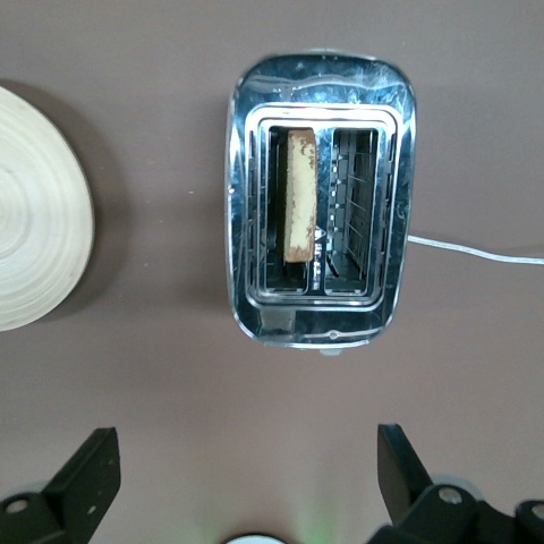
### how wide would u say the toast is
0.024 metres.

### Give me the depth of the toast.
A: 3.186 metres B: 0.333 metres C: 0.707 metres D: 1.501 metres
B

### Longest side of the toast — how long?
A: 0.186 metres B: 0.057 metres C: 0.337 metres D: 0.103 metres
D

